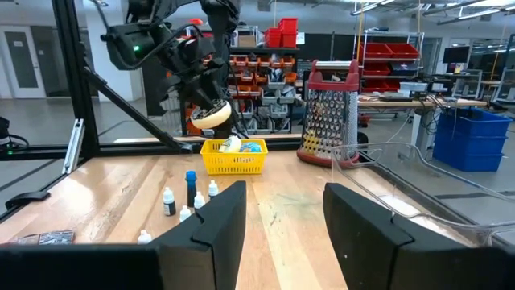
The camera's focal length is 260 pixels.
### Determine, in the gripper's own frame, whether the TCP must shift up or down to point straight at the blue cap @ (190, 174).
Down

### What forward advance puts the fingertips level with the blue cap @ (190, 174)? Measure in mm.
Roughly 314 mm

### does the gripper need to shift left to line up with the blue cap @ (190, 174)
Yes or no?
Yes

